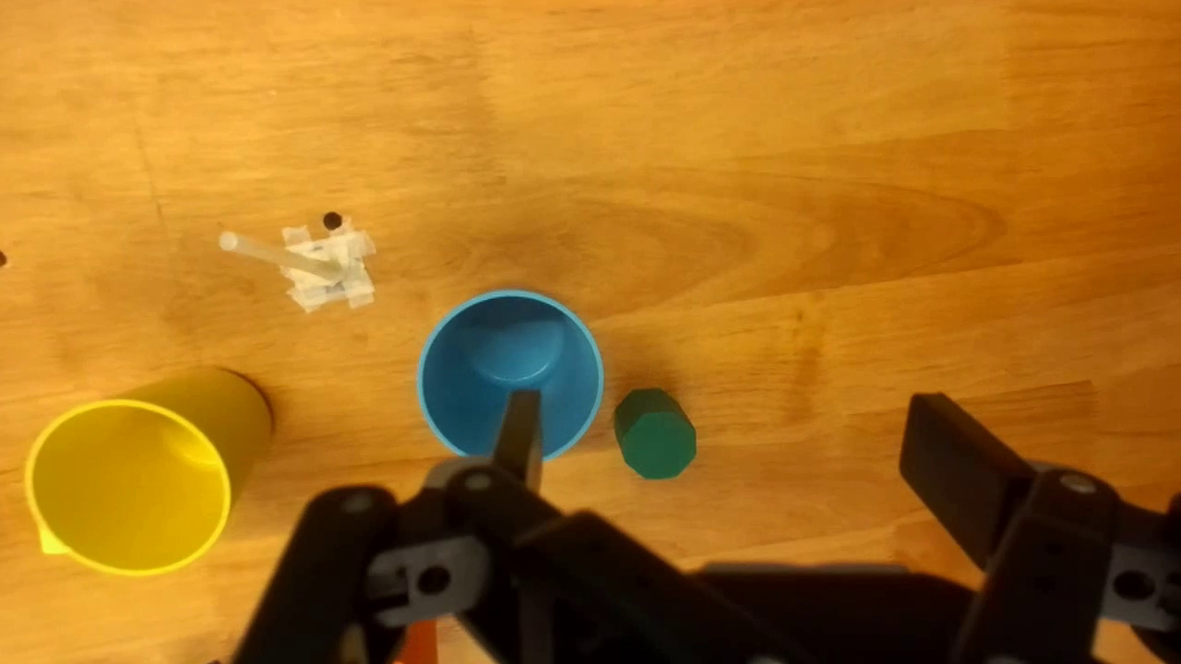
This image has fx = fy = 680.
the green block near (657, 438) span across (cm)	4.1
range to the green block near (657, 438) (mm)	342
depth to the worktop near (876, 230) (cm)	36.9
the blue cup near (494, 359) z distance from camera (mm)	363
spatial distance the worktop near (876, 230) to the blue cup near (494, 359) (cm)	21.9
